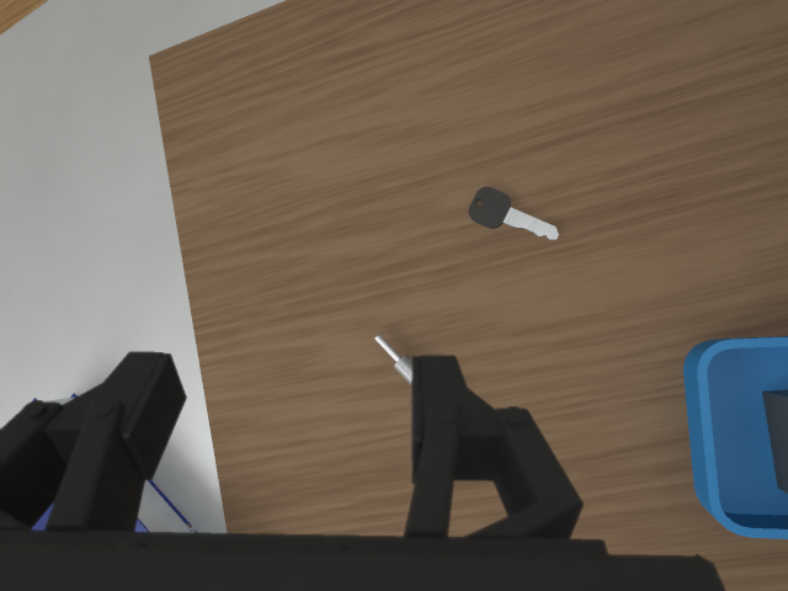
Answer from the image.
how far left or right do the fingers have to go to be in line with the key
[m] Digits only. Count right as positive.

0.080

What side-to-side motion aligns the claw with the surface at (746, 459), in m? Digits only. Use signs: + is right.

0.180

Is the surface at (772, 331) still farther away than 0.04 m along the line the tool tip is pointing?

Yes

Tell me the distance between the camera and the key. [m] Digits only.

0.265

